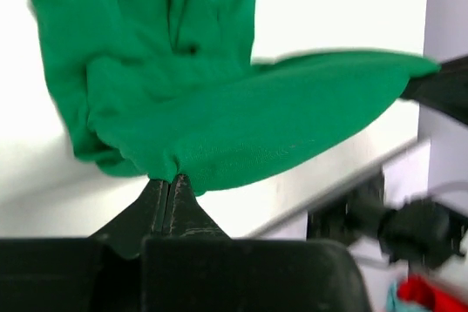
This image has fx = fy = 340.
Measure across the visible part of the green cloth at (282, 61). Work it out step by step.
Real span ≈ 27.0 cm
Edge pixels: (44, 61), (430, 61)
Span in pixels = 430 - 44 = 386 px
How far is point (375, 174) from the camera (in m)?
0.566
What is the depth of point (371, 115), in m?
0.205
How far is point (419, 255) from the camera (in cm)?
41.9
